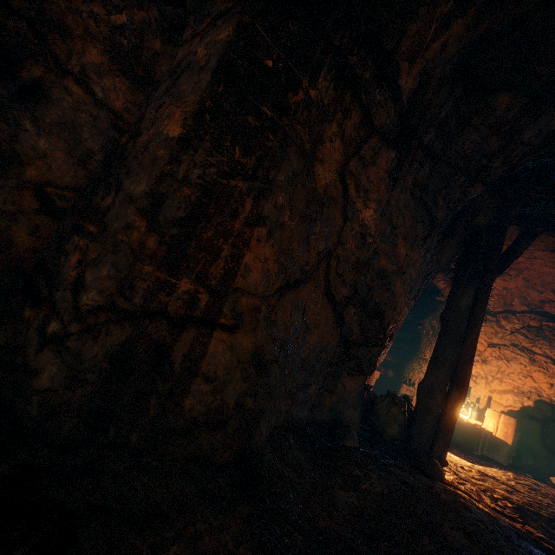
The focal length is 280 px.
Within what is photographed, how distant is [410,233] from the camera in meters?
3.74

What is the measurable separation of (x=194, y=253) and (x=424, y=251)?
3385 millimetres

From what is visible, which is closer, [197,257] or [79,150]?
[197,257]

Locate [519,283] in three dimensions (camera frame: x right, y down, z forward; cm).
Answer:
(641, 15, 737)

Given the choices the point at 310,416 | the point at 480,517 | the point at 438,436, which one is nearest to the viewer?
the point at 480,517

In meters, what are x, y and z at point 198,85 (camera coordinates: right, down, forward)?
(-0.54, -1.32, 1.90)

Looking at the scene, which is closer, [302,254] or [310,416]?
[302,254]

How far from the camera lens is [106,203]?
189 centimetres

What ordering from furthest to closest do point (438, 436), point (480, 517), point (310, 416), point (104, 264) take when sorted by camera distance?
point (438, 436)
point (310, 416)
point (480, 517)
point (104, 264)

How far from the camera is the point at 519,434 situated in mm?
6781

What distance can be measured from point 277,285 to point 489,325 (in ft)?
27.3

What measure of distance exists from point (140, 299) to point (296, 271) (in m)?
1.33

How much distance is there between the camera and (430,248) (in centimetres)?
406

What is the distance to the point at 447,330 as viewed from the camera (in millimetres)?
4312

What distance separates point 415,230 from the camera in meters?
3.80

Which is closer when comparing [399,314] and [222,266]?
[222,266]

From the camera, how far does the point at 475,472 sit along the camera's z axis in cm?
457

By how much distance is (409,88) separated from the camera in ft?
9.68

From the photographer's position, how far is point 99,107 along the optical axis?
2.55m

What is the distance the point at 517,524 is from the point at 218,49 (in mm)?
5676

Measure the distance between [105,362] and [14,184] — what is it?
1.94 metres

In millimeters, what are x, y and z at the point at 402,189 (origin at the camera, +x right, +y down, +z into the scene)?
(1572, -1104, 3480)

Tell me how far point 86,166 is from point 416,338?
9.63m
